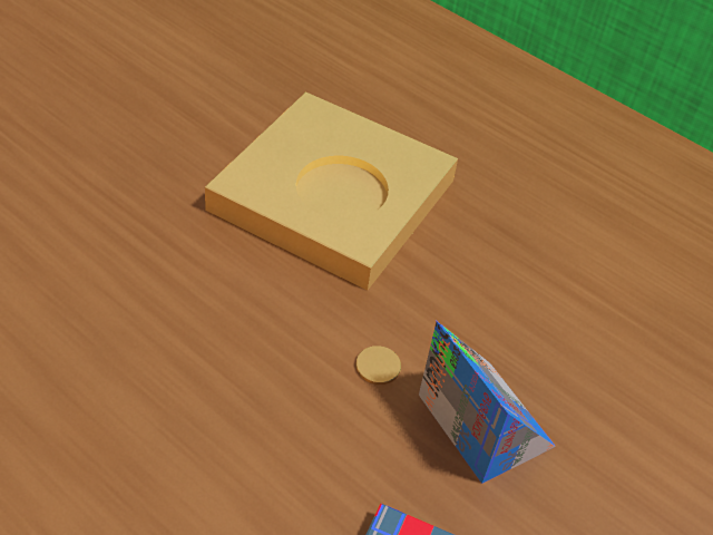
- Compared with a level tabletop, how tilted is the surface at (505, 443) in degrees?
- 90°
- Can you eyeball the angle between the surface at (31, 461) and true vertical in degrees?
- 90°
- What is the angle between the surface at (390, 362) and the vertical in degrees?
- 90°
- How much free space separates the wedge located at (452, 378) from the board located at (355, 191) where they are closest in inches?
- 2.2 inches
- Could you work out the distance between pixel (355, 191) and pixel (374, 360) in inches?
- 3.5 inches
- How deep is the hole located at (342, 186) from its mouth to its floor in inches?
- 0.2 inches
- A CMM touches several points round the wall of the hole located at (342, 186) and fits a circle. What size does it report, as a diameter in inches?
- 1.6 inches
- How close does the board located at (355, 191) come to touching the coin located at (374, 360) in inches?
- 1.2 inches
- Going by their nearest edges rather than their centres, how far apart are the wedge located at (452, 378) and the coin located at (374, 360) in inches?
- 0.4 inches
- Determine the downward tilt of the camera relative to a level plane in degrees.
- 48°
